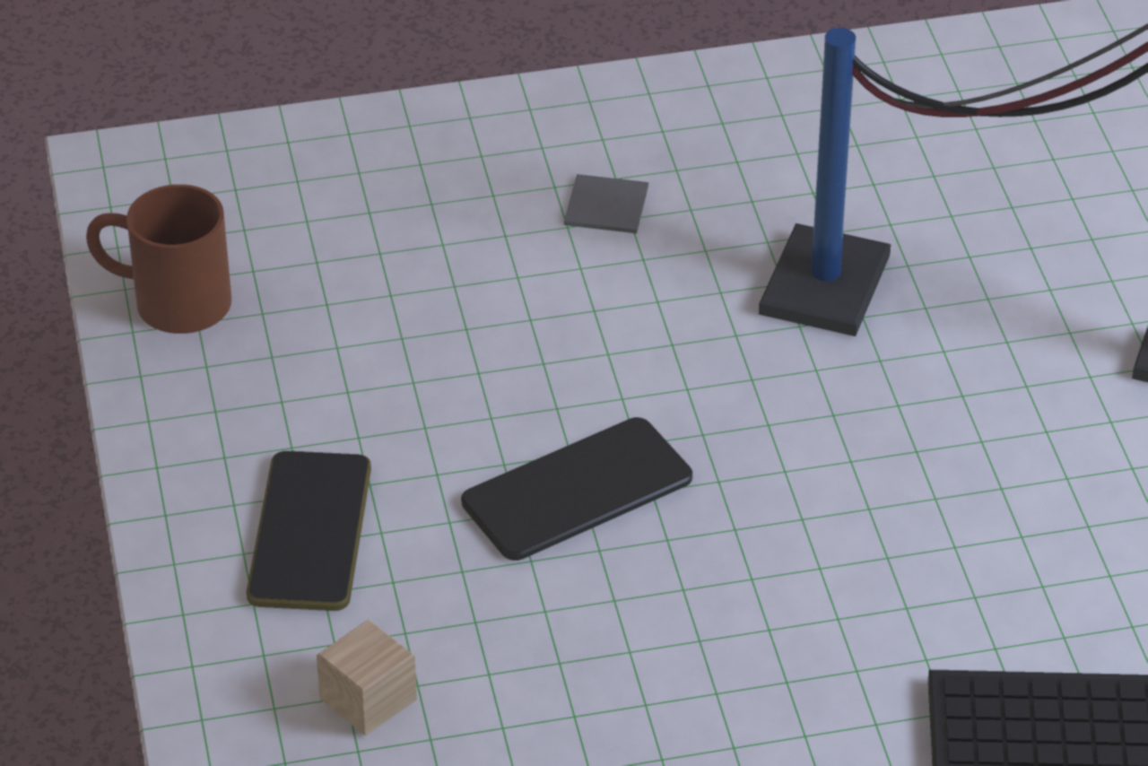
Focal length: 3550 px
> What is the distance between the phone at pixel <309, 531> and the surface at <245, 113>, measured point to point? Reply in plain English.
~1.5 feet
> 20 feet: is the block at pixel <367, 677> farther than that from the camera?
No.
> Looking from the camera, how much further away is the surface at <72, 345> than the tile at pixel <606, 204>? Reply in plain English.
The surface at <72, 345> is farther by 2.6 feet.
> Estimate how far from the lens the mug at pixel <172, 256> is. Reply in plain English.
It's 8.3 feet away.
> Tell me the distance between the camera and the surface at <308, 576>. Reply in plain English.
Somewhere near 7.9 feet.
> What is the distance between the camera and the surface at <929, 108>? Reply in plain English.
The camera is 8.1 feet from the surface at <929, 108>.
